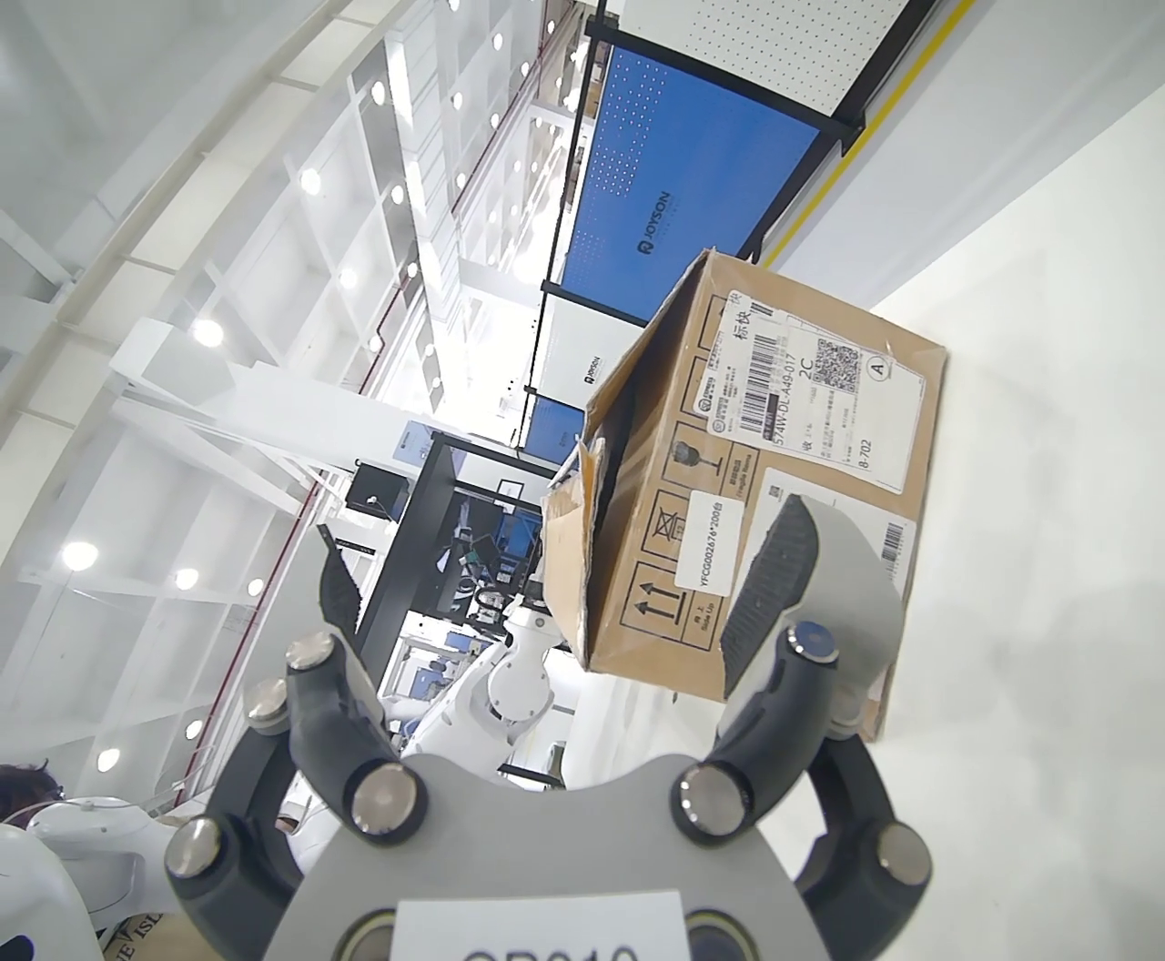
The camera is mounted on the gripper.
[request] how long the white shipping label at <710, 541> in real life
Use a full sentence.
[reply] The actual length of the white shipping label at <710, 541> is close to 4.9 cm.
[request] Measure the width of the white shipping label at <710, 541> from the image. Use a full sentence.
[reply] A gripper closing on the white shipping label at <710, 541> needs an opening of about 3.0 cm.
